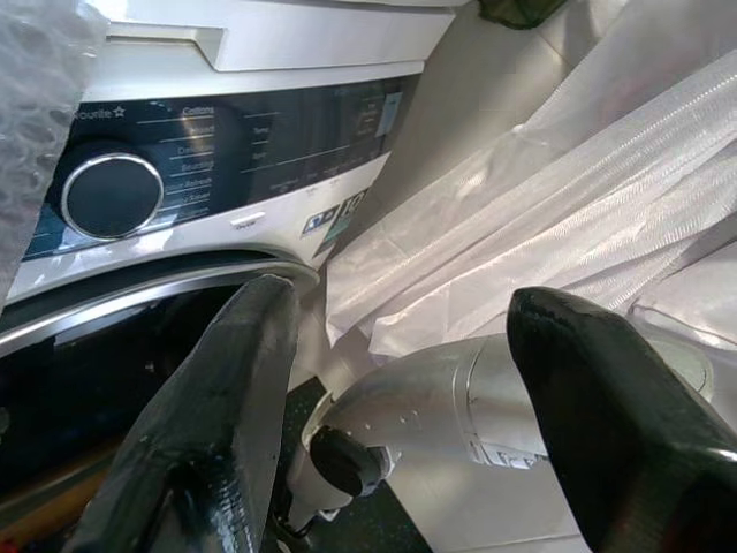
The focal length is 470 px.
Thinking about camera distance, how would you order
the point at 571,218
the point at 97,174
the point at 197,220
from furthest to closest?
the point at 571,218 > the point at 197,220 > the point at 97,174

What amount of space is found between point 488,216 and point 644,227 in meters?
0.143

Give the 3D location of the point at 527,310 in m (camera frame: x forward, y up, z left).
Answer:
(0.090, -0.007, -0.030)

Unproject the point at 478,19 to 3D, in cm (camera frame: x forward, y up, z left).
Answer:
(47.3, 26.1, -10.8)

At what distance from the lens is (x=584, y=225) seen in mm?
427

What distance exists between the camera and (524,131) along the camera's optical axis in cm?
46.3

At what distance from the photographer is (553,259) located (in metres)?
0.455

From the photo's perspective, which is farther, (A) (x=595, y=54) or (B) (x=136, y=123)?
(A) (x=595, y=54)

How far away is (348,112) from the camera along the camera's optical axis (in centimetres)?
36.2

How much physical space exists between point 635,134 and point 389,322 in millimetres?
329

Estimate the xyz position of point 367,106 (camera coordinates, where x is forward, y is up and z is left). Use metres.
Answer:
(0.375, 0.135, 0.004)

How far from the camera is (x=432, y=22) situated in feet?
1.138

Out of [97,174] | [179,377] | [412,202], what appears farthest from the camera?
[412,202]

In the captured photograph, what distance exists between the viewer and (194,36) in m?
0.206

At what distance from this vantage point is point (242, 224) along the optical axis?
0.379 metres

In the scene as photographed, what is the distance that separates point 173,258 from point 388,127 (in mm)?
219

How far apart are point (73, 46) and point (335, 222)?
0.370 m

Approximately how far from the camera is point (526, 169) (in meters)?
0.462

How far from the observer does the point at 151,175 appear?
0.255 meters

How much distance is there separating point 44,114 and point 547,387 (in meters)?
0.181

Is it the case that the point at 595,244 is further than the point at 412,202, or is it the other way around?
the point at 412,202

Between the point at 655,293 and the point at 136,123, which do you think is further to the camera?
the point at 655,293

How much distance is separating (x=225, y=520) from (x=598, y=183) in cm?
42.7
